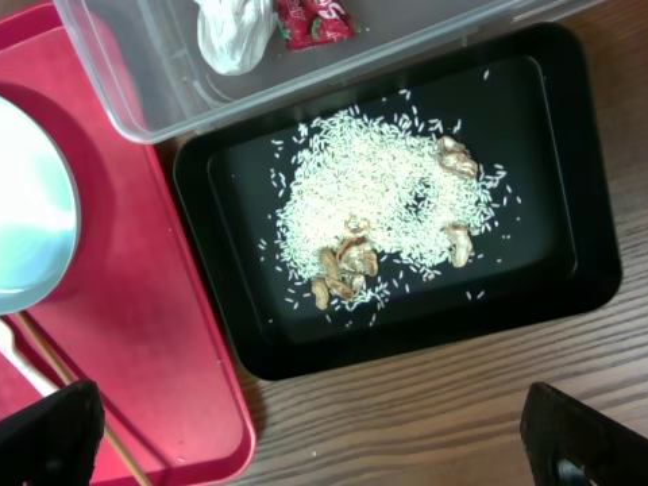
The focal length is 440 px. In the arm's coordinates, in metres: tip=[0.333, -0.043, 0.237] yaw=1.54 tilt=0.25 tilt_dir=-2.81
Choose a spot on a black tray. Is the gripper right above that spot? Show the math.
Black tray: pixel (509, 85)
Spot straight below the gripper: (341, 225)
Error right in the picture ~ 0.113 m
Error up in the picture ~ 0.101 m
Picture right, in the arm's axes = (cos(yaw), sin(yaw)) = (cos(1.54), sin(1.54)) = (0.031, 1.000)
Picture up, in the arm's axes = (-sin(yaw), cos(yaw)) = (-1.000, 0.031)
Move = error right * picture right + error up * picture up = 0.113 * (0.031, 1.000) + 0.101 * (-1.000, 0.031) = (-0.097, 0.116) m
Goal = tip + move = (0.333, -0.043) + (-0.097, 0.116) = (0.236, 0.073) m
Length of the move = sqrt((-0.097)**2 + 0.116**2) = 0.151 m
Lined up (within 0.02 m)? 0.151 >= 0.02, so no
